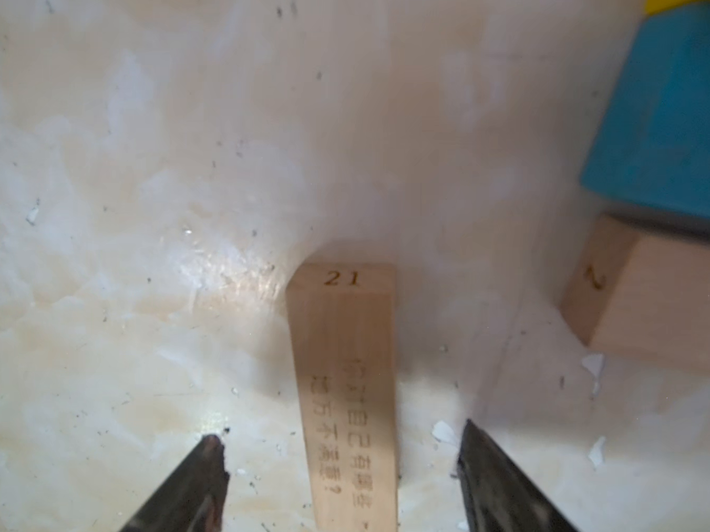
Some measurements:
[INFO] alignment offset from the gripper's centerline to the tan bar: 0.001m right; 0.017m up
